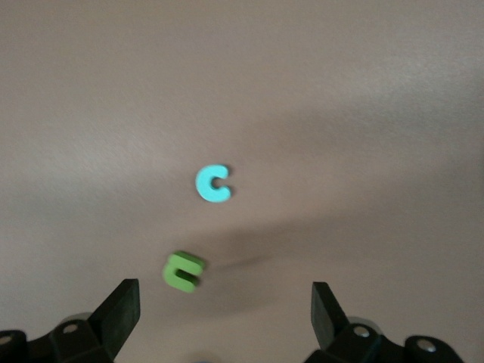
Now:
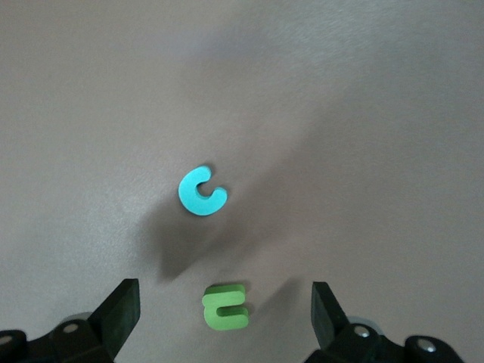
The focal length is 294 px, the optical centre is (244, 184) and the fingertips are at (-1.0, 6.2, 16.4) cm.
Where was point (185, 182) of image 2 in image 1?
[204, 171]
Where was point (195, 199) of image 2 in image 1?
[206, 186]
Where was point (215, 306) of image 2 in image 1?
[176, 266]
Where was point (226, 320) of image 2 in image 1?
[179, 280]
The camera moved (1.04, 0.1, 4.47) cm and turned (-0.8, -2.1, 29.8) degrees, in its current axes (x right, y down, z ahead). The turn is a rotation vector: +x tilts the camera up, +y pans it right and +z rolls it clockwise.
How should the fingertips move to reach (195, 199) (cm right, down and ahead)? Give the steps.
In image 1: (206, 186)
Lens distortion: small
With the camera's turn undone = (206, 186) rotated by (0.8, 2.1, -29.8) degrees = (221, 198)
Parallax in x = 221 - 195 = 26 px
Pixels from centre = 221 - 244 = -23 px
Depth = (focal length * move right - pixels from centre * move ahead) / parallax = (294 * 1.04 - (-23) * 4.47) / 26 = (305.76 - (-102.81)) / 26 = 408.57 / 26 = 15.7 cm
Right of the camera = (x - centre x) * depth / focal length = (195 - 244) * 15.7 / 294 = -2.6 cm
Down from the camera = (y - centre y) * depth / focal length = (199 - 184) * 15.7 / 294 = 0.8 cm
From the fingertips = (right, down, depth) - fingertips = (-2.6, 0.8, 15.7) - (-1.0, 6.2, 16.4) = (-1.6, -5.4, -0.7) cm
Would the fingertips close on that exact spot? no
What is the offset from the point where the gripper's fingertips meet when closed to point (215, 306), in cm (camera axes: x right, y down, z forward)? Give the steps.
In image 1: (176, 266)
Lens distortion: small
With the camera's turn undone = (176, 266) rotated by (0.8, 2.1, -29.8) degrees = (235, 281)
Parallax in y = 281 - 306 = -25 px
Pixels from centre = 281 - 184 = 97 px
Depth = (focal length * move down - pixels from centre * move ahead) / parallax = (294 * 0.1 - 97 * 4.47) / (-25) = (29.4 - 433.59) / (-25) = -404.19 / (-25) = 16.2 cm
Right of the camera = (x - centre x) * depth / focal length = (215 - 244) * 16.2 / 294 = -1.6 cm
Down from the camera = (y - centre y) * depth / focal length = (306 - 184) * 16.2 / 294 = 6.7 cm
From the fingertips = (right, down, depth) - fingertips = (-1.6, 6.7, 16.2) - (-1.0, 6.2, 16.4) = (-0.6, 0.5, -0.2) cm
Would the fingertips close on that exact spot? yes
